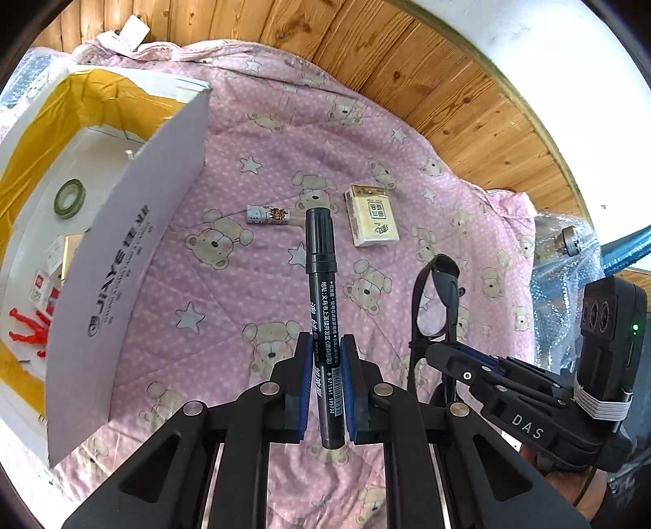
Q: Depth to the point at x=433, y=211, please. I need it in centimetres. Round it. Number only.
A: 37
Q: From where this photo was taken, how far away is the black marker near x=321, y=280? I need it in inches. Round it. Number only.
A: 5
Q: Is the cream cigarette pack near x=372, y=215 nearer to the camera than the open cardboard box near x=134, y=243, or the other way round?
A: open cardboard box
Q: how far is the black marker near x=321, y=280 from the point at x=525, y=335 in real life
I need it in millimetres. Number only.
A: 542
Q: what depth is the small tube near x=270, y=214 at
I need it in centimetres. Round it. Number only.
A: 26
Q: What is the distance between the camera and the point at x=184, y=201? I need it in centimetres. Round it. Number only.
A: 23
